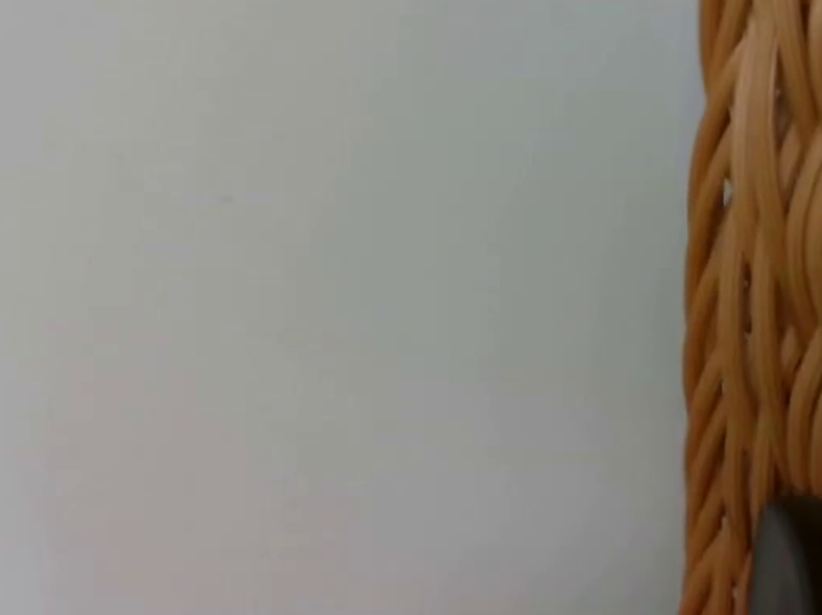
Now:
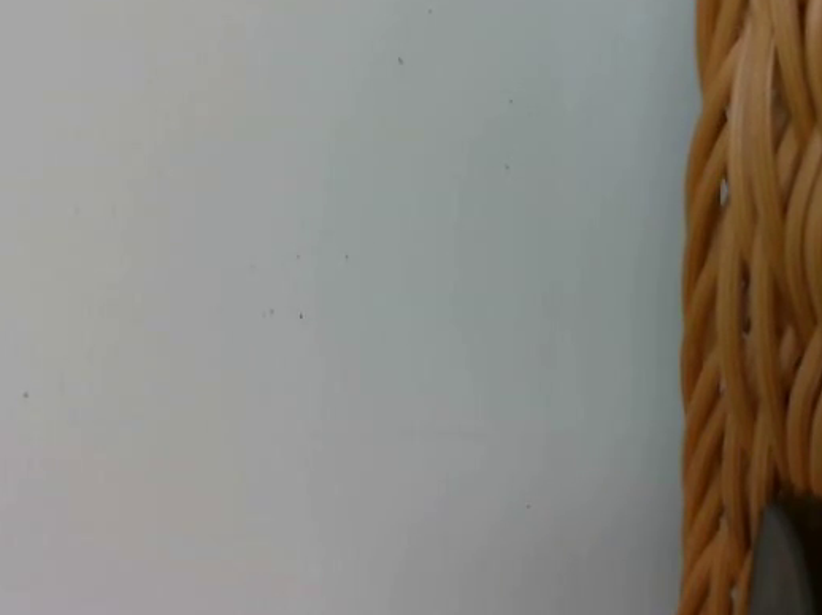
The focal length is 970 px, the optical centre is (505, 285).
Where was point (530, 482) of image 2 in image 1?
[508, 419]
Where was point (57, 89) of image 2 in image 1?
out of view
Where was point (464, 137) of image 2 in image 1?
[442, 29]
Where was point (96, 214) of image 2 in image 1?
[25, 72]
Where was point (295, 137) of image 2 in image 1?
[252, 10]
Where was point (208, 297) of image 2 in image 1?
[148, 176]
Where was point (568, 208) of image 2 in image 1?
[558, 120]
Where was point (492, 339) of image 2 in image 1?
[469, 257]
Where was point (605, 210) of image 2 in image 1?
[599, 126]
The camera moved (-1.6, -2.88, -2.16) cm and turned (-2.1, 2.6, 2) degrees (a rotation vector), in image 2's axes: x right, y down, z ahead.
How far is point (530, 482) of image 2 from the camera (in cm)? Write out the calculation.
Same point in image 1: (508, 419)
Lens distortion: small
Corrected for the turn = (508, 419) rotated by (2.1, -2.6, -2) degrees = (468, 384)
Disparity in y = 384 - 482 = -98 px
Pixels from centre = 384 - 285 = 99 px
Depth = (focal length · move down - pixels from centre · move ahead) / disparity = (970 · (-2.88) - 99 · (-2.16)) / (-98) = (-2793.6 - (-213.84)) / (-98) = -2579.76 / (-98) = 26.3 cm
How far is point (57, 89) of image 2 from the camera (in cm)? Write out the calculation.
Same point in image 1: out of view, so can't triangulate
Depth by eye ≈ 19.3 cm
